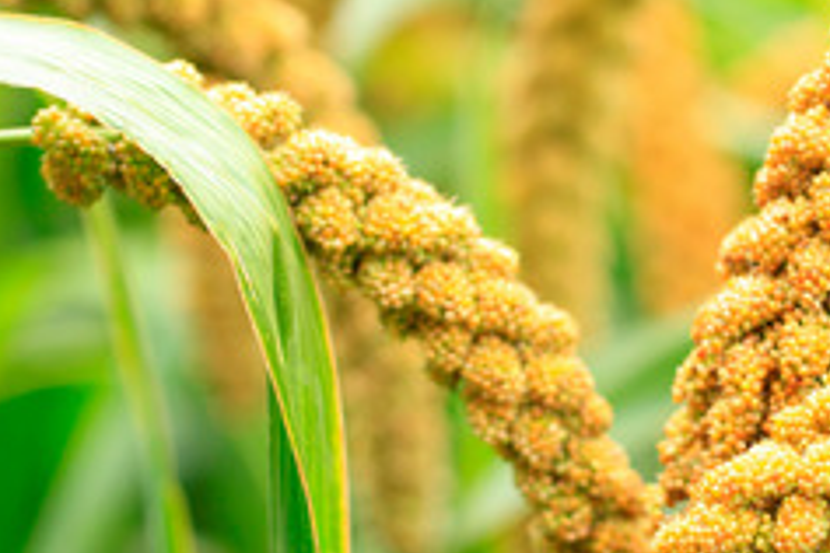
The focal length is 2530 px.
Q1. Is the clustered grain kernel seen at (436, 316) more than 2 inches wide, edge to edge?
A1. Nope

Q2. Looking at this photo, what's the depth of the clustered grain kernel seen at (436, 316)? No need to be exact.
A2. It's roughly 19 inches from the lens.

